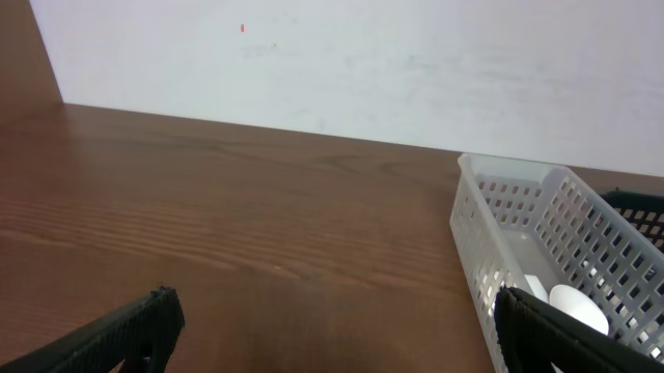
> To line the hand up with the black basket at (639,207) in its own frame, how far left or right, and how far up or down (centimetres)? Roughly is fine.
Aligning the claw with the black basket at (639,207) in the gripper's frame takes 33 centimetres right and 10 centimetres down.
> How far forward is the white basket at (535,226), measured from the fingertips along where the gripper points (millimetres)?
Roughly 273 millimetres ahead of the tips.
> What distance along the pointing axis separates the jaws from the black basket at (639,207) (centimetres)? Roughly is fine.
24 centimetres ahead.
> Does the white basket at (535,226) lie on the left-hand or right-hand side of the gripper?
Pretty sure it's right.
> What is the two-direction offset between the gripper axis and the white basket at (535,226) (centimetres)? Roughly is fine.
Move the gripper 24 centimetres right and 15 centimetres down.
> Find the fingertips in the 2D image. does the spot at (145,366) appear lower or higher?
In the 2D image, the spot at (145,366) appears lower than the fingertips.
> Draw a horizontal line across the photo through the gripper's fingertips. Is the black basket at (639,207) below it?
No.
